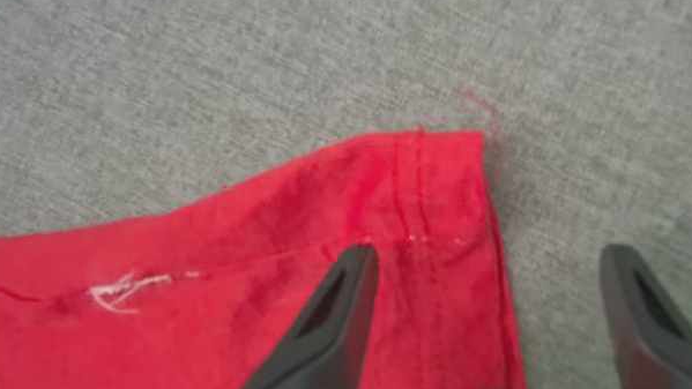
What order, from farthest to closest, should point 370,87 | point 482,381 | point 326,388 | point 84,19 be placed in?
point 84,19
point 370,87
point 482,381
point 326,388

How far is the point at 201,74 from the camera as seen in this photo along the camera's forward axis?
149 mm

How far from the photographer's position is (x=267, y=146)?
140 millimetres

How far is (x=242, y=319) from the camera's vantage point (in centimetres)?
12.9

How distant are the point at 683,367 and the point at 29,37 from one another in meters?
0.171

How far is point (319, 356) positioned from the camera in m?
0.081

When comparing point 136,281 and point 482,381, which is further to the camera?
point 136,281

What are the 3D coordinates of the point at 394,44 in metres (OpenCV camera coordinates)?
(0.012, -0.035, 0.134)

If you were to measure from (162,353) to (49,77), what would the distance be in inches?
3.04

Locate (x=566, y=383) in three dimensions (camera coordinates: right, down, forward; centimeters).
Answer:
(4.5, 3.9, 10.8)

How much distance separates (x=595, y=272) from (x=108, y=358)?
4.34 inches

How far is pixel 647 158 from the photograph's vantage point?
0.111 metres

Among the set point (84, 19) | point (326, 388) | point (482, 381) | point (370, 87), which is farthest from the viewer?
point (84, 19)

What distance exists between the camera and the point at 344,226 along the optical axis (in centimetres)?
12.5

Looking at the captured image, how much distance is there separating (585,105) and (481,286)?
4.6cm

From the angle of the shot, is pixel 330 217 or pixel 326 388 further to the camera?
pixel 330 217

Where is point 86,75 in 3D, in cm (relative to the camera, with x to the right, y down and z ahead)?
(-6.3, -2.9, 15.9)

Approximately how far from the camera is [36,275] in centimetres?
15.0

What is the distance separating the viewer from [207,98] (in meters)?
0.147

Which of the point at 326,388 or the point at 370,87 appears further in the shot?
the point at 370,87

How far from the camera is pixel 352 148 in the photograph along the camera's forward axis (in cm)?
12.5
